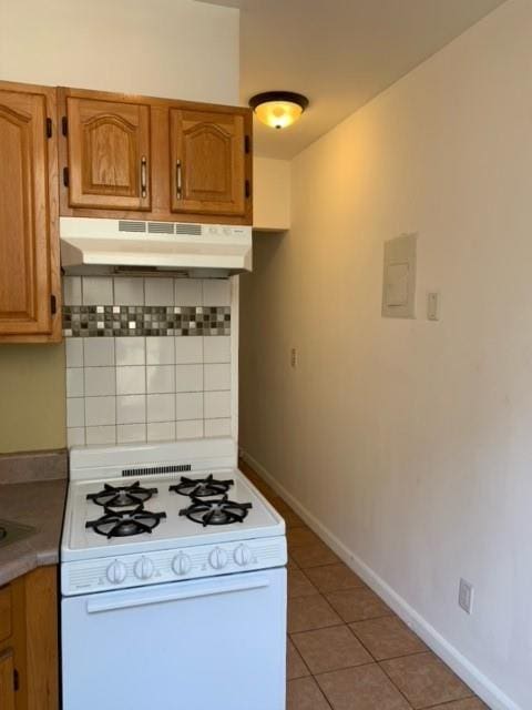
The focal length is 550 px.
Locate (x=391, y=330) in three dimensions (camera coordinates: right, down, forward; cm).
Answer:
(64, -13, 278)

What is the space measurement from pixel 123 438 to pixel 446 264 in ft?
5.05

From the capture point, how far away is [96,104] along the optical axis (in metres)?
1.79

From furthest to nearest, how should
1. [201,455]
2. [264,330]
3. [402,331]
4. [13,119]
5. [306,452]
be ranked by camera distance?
[264,330], [306,452], [402,331], [201,455], [13,119]

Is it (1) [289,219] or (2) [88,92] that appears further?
(1) [289,219]

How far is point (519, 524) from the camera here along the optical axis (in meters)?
1.95

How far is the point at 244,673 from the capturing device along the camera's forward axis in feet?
5.36

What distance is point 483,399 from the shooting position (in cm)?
212

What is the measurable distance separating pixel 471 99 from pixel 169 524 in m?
1.97

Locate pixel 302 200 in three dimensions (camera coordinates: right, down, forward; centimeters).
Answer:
(26, -112, 395)

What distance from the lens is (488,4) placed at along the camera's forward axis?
6.58 feet

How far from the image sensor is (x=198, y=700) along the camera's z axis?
1598mm

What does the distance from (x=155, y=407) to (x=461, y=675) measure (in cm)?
168

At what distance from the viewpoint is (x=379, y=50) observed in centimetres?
239

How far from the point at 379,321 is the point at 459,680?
65.7 inches

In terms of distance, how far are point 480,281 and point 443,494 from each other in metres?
0.93

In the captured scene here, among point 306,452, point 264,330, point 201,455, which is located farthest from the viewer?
point 264,330

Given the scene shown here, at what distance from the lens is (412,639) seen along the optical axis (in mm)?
2541

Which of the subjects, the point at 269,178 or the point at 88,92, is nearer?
the point at 88,92

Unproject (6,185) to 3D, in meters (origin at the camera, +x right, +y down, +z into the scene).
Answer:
(-0.82, -0.54, 1.73)

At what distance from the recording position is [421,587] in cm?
254

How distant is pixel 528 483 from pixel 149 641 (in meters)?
1.35

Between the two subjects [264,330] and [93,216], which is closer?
[93,216]
